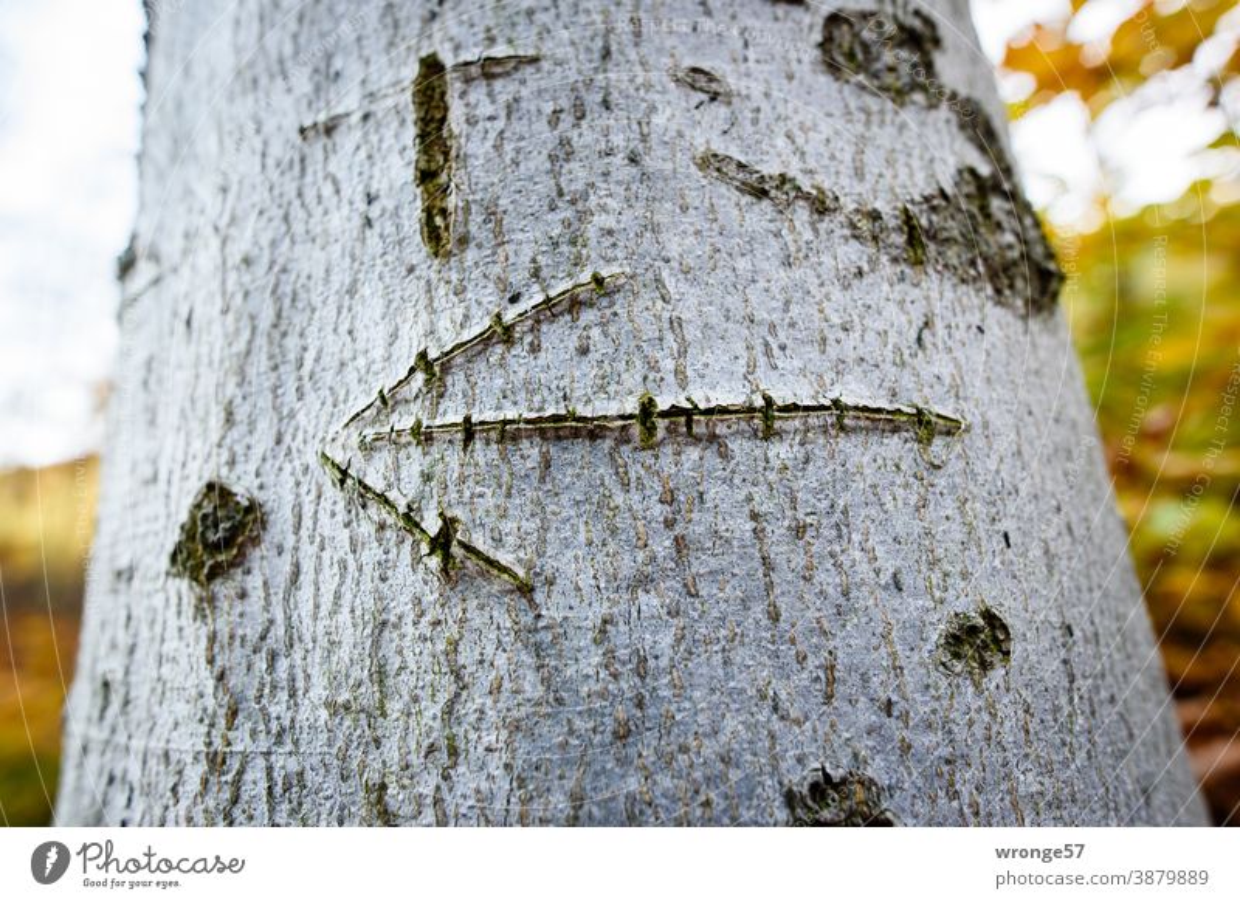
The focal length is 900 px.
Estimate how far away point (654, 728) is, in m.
0.223
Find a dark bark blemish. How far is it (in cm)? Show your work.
Location: (433, 154)
Edges: (430, 54), (439, 257)
Size in the image = sqrt((439 - 430)**2 + (257 - 54)**2) = 203 px
Actual size ~ 6.0 cm
Depth = focal length * actual size / size in the image = 900 * 6.0 / 203 = 26.6 cm
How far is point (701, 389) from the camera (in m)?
0.239
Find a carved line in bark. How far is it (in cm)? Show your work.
Location: (687, 417)
Edges: (361, 440), (957, 417)
Size in the image = sqrt((957 - 361)**2 + (440 - 417)**2) = 596 px
Actual size ~ 15.8 cm
Depth = focal length * actual size / size in the image = 900 * 15.8 / 596 = 23.9 cm
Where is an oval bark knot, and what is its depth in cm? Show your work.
Location: (837, 801)
Edges: (785, 796), (895, 817)
Size in the image = sqrt((895 - 785)**2 + (817 - 796)**2) = 112 px
Actual size ~ 2.8 cm
Depth = focal length * actual size / size in the image = 900 * 2.8 / 112 = 22.5 cm
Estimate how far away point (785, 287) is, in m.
0.256
